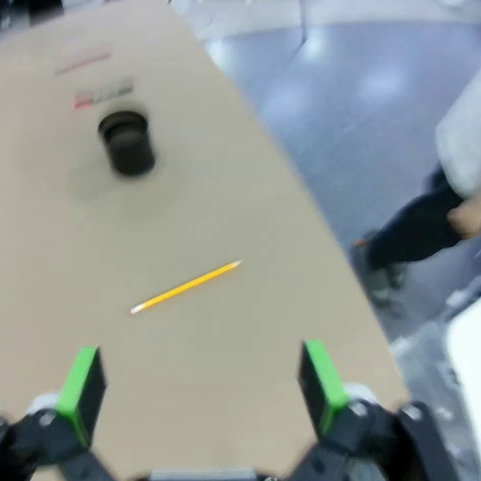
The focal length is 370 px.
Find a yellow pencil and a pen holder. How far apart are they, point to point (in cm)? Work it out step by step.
Yellow pencil: pixel (230, 266), depth ≈ 55.5 cm
Pen holder: pixel (122, 128), depth ≈ 58.2 cm
Offset across the image ≈ 28.7 cm
Depth offset = 58.2 - 55.5 = 2.7 cm
Straight-line distance = sqrt(offset across the image^2 + depth offset^2) = sqrt(28.7^2 + 2.7^2) = 28.8 cm
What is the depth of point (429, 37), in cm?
235.0
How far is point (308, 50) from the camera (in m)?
2.184
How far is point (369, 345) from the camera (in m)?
0.500
